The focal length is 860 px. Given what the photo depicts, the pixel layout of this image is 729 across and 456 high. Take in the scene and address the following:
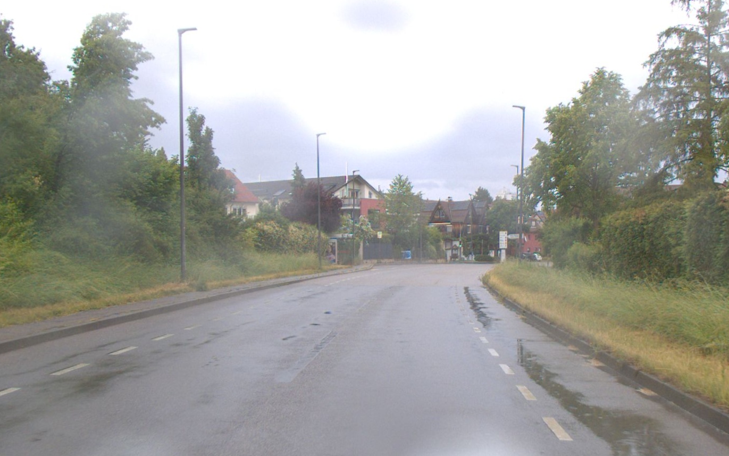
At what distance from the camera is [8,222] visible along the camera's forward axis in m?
23.0

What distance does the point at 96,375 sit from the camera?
1029 cm

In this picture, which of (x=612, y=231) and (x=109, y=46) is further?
(x=612, y=231)

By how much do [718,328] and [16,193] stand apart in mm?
19608

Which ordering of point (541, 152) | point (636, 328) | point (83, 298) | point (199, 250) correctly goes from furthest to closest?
point (541, 152) > point (199, 250) > point (83, 298) > point (636, 328)

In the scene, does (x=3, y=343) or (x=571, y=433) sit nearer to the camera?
(x=571, y=433)

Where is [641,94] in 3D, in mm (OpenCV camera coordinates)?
(11142, -5114, 34087)

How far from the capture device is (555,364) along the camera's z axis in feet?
38.1

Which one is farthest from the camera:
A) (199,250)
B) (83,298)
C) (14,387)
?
(199,250)

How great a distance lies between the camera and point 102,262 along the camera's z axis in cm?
2527

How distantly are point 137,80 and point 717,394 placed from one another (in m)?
22.9

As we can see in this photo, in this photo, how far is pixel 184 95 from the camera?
28868 mm

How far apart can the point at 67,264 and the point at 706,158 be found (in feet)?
74.5

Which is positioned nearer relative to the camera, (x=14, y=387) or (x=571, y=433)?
(x=571, y=433)

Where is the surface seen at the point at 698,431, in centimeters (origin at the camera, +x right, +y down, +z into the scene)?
(295, 171, 739)

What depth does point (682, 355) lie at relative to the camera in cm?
1032

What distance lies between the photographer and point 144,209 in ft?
105

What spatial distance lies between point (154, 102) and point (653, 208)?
1656cm

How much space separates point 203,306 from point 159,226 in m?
10.9

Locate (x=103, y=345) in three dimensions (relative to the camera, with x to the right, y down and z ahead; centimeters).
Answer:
(-398, 172, 1335)

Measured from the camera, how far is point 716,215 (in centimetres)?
2176

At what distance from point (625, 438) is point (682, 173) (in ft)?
85.6

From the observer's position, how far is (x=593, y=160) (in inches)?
1965
